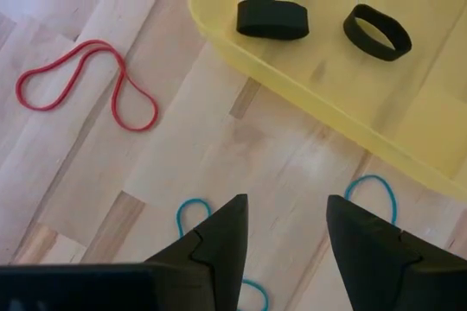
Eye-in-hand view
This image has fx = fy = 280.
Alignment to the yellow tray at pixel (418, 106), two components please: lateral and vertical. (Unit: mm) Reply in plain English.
Jog 122 millimetres right and 16 millimetres up.
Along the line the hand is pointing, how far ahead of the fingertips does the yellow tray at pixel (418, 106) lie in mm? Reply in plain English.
Around 143 millimetres forward.
